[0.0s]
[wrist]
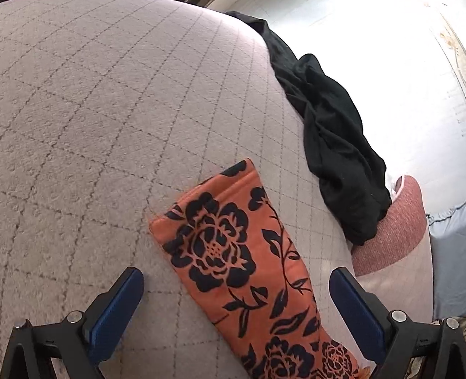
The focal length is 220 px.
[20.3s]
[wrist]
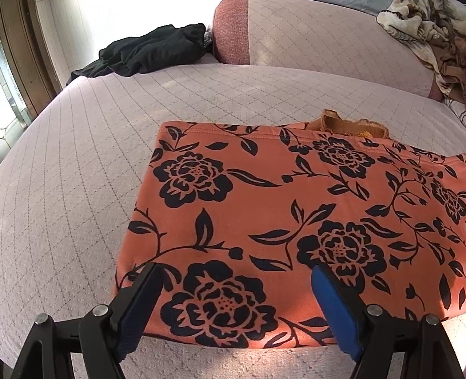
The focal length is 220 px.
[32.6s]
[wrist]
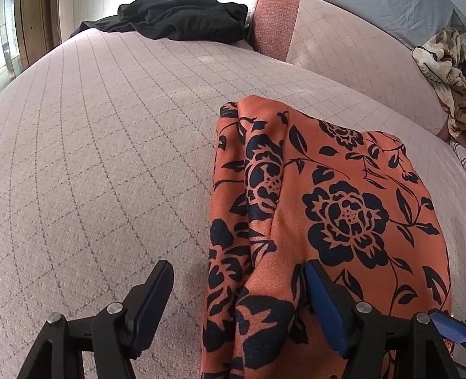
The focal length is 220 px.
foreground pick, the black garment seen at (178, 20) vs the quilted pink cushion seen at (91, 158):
The quilted pink cushion.
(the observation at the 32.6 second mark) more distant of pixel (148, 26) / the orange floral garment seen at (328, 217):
Pixel (148, 26).
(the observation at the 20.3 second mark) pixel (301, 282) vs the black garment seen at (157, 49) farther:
The black garment seen at (157, 49).
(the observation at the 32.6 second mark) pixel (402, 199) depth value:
6.6 inches.
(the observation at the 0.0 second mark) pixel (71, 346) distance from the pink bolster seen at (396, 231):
22.0 inches.
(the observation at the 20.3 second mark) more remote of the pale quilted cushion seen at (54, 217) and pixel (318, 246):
The pale quilted cushion seen at (54, 217).
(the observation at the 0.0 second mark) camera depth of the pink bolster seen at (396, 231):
15.9 inches.
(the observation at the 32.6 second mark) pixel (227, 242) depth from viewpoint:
4.7 inches.
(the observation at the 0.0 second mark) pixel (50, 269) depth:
3.1 inches.
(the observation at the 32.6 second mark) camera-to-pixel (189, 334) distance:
4.3 inches.
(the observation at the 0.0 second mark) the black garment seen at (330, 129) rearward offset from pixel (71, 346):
12.0 inches.
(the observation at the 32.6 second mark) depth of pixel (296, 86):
14.3 inches.
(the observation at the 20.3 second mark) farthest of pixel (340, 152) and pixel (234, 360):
Pixel (340, 152).
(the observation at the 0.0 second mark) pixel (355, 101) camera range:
23.4 inches.
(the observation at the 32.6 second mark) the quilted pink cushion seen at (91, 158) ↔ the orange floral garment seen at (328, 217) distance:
7.8 inches.
